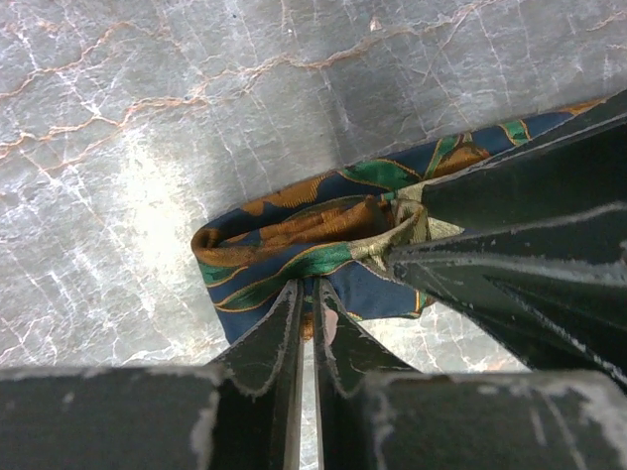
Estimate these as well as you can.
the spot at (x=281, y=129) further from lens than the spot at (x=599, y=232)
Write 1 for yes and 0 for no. 1
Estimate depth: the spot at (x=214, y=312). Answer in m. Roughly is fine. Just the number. 0.17
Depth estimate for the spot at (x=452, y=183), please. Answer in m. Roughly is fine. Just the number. 0.14
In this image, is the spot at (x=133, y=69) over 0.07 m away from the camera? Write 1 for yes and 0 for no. 1
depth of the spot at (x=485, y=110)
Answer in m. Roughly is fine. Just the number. 0.17
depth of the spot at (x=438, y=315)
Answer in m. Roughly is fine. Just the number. 0.19
